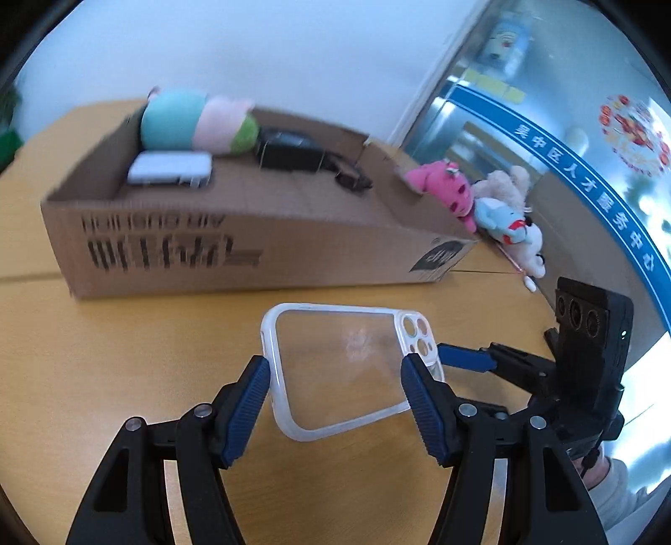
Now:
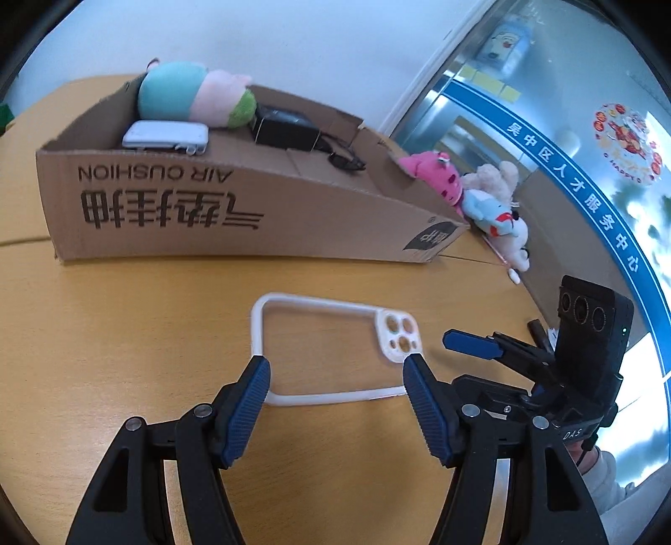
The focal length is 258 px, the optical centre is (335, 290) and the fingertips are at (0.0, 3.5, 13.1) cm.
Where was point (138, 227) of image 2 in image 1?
[143, 269]
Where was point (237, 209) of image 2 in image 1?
[237, 249]
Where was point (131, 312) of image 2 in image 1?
[142, 347]
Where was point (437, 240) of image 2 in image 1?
[444, 259]
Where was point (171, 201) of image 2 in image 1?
[172, 246]
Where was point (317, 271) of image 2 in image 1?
[323, 299]
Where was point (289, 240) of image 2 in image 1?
[292, 272]
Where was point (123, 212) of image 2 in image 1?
[128, 257]
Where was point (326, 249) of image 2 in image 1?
[330, 277]
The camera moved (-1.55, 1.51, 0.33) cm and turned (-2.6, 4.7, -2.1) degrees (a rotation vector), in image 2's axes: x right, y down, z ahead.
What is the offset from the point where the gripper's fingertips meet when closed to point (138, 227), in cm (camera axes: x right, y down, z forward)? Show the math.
In image 1: (143, 269)
Lens distortion: too large to triangulate
Depth by eye ~ 12.7 cm
Right of the camera ~ -12.8 cm
Down from the camera ~ -4.1 cm
From the fingertips = (right, down, depth) - fingertips = (-12.8, -4.1, 12.7) - (0.0, 3.5, 13.1) = (-12.8, -7.6, -0.4) cm
Between the fingers? no
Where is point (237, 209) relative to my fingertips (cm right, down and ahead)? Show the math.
In image 1: (237, 249)
Lens distortion: small
With the camera's turn undone = (237, 249) rotated by (2.6, -4.7, 2.1) degrees = (213, 231)
Parallax in x = 213 - 237 = -24 px
Pixels from centre = 213 - 335 = -122 px
Depth = (focal length * move right - pixels from centre * move ahead) / parallax = (258 * (-1.55) - (-122) * 0.33) / (-24) = (-399.9 - (-40.26)) / (-24) = -359.64 / (-24) = 15.0 cm
Right of the camera ~ -6.2 cm
Down from the camera ~ -5.1 cm
From the fingertips = (right, down, depth) - fingertips = (-6.2, -5.1, 15.0) - (0.0, 3.5, 13.1) = (-6.2, -8.6, 1.9) cm
Between the fingers? no
